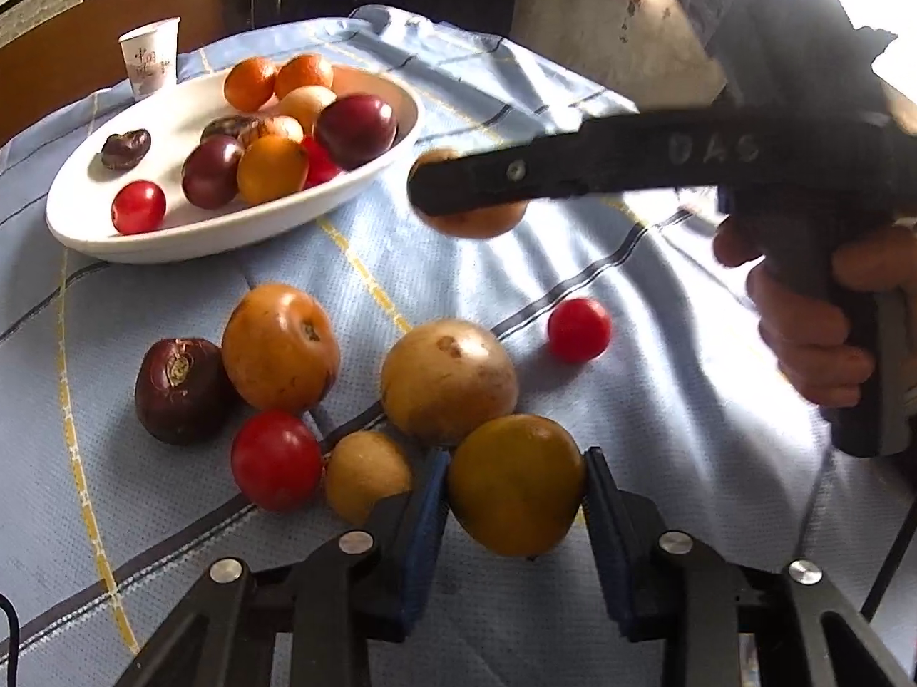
### A caption banner slides in from one edge of the photo. From which edge, top or bottom, must it come to cover the small tomato at (580,329) before the yellow-orange fruit at (515,486)?
Top.

### To look directly at the orange fruit at (280,347), should a person facing the camera head-on turn right or left?
Right.

### Sweeping a vertical line from the image's left edge toward its right, would it reach the tan fruit at (450,381) before the orange fruit at (280,347)?
No.

### If objects are stored in an array ordered by image column, with index 0 at the left, which gets the last index: the yellow-orange fruit at (515,486) or the red tomato at (277,461)?
The yellow-orange fruit.

### If a robot used the red tomato at (277,461)'s position as its estimate of where the tan fruit at (450,381) is, which way would that estimate be off in the image, left or right?
Left.

### If the two objects were slid sideways until they lined up along the camera's line of sight, which would be blocked from view, the small tomato at (580,329) or the orange fruit at (280,347)?
The small tomato.

